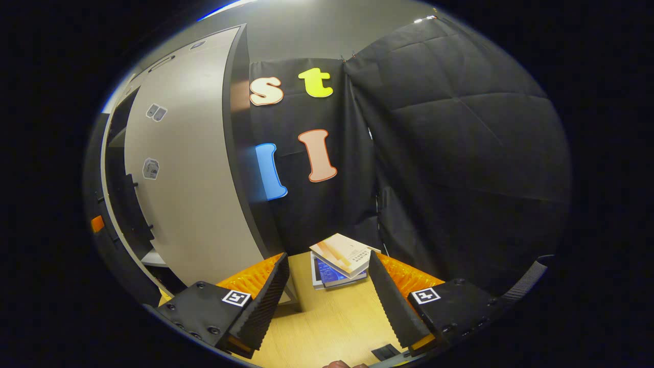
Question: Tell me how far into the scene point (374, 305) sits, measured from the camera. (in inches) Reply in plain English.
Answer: From where the picture was taken, point (374, 305) is about 15.5in away.

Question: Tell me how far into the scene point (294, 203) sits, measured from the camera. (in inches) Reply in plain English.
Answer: From where the picture was taken, point (294, 203) is about 32.1in away.

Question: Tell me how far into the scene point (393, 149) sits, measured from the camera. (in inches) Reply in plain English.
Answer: From where the picture was taken, point (393, 149) is about 29.6in away.

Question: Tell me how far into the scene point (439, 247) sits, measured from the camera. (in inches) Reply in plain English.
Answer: From where the picture was taken, point (439, 247) is about 23.4in away.

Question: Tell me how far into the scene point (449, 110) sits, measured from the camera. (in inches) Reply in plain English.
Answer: From where the picture was taken, point (449, 110) is about 15.8in away.

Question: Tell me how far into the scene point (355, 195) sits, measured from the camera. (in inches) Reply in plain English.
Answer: From where the picture was taken, point (355, 195) is about 37.6in away.

